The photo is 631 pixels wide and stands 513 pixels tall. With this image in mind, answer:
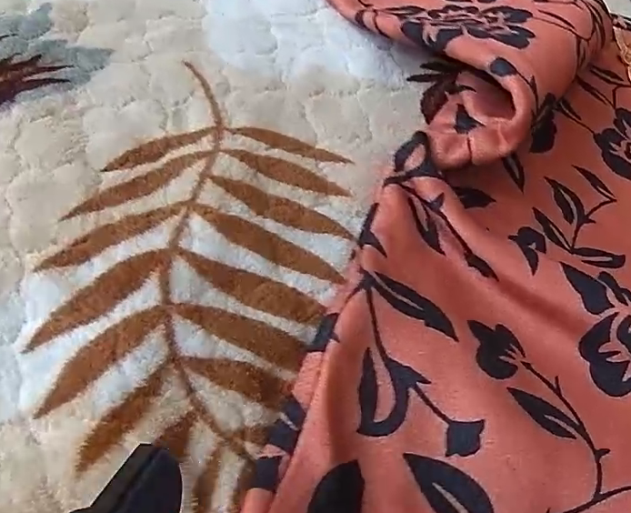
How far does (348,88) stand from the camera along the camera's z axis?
0.796ft

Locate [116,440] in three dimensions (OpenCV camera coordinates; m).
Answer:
(-0.057, 0.049, 0.143)

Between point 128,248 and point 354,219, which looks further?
point 354,219

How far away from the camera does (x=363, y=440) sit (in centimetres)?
15.5

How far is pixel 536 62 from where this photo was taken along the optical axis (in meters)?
0.203

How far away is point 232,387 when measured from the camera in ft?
0.520

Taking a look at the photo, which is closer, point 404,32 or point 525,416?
point 525,416

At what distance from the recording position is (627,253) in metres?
0.219

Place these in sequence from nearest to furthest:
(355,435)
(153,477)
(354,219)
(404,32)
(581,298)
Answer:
(153,477) → (355,435) → (581,298) → (354,219) → (404,32)

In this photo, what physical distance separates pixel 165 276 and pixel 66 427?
0.055 m

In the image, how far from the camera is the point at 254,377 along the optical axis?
0.162m

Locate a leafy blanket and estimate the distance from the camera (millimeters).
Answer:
(7,207), 177 millimeters

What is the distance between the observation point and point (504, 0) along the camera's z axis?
0.260m

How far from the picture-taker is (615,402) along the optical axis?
0.573 feet

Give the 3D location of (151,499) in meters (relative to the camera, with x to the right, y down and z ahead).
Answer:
(-0.034, 0.046, 0.099)

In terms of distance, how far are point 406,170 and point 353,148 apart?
0.106ft

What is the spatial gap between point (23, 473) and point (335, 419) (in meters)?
0.093

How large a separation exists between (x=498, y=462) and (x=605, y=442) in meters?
0.044
